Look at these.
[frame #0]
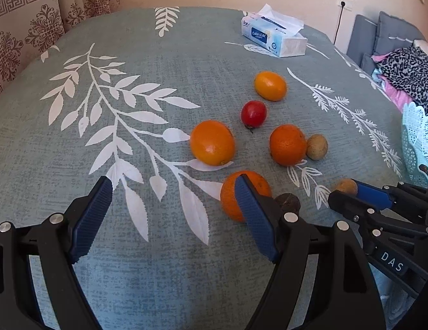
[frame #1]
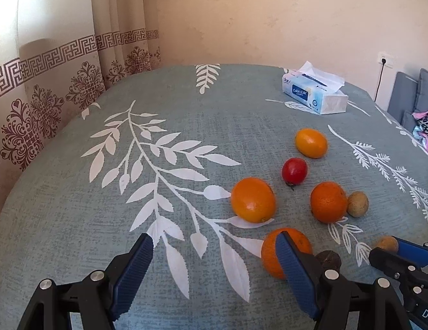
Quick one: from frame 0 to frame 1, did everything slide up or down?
down
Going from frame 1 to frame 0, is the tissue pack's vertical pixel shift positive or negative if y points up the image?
positive
